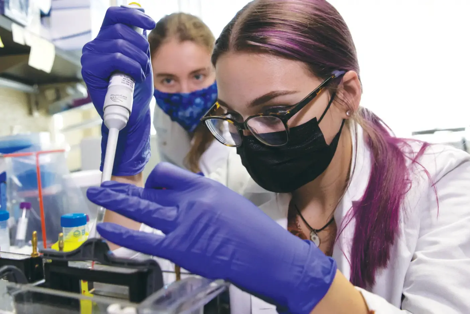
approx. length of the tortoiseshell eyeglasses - 17.6 centimeters
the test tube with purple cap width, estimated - 1.5 centimeters
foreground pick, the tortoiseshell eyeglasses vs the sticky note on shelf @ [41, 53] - the tortoiseshell eyeglasses
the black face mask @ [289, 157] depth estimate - 46.3 centimeters
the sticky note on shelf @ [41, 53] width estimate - 6.7 centimeters
